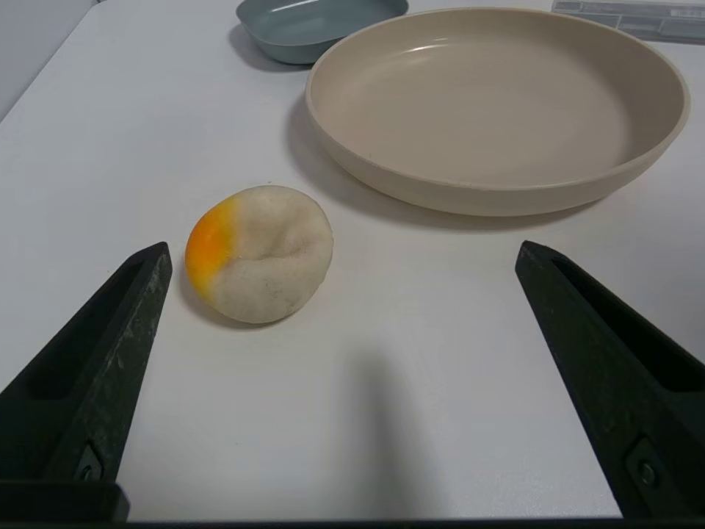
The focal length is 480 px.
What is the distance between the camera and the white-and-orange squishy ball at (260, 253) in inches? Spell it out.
eight inches
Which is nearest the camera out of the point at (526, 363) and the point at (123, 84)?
the point at (526, 363)
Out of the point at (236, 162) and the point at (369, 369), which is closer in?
the point at (369, 369)
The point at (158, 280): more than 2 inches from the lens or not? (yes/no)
yes
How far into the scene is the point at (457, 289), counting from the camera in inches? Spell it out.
nine inches
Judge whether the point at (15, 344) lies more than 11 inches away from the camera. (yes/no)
no
